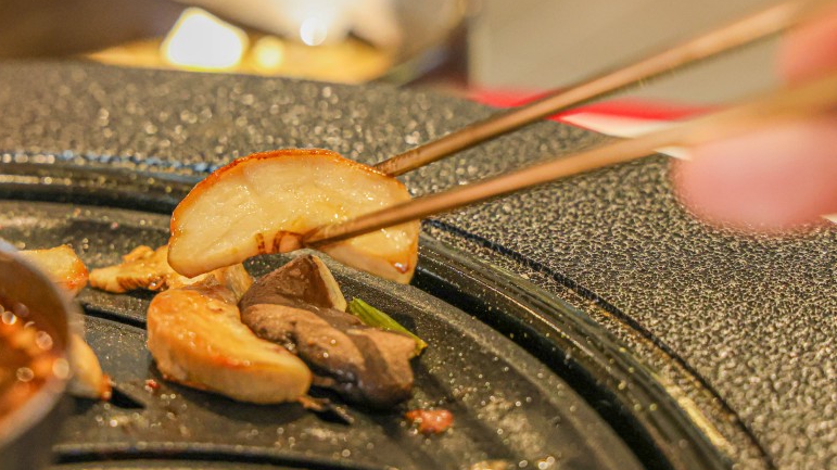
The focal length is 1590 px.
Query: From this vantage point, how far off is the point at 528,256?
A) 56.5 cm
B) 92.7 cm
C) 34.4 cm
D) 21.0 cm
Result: C
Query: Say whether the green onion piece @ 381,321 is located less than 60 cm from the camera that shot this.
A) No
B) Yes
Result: B
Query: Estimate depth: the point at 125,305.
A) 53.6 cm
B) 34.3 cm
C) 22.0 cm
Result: B
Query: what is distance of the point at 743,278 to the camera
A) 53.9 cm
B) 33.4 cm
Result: B
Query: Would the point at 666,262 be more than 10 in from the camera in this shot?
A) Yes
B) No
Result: A
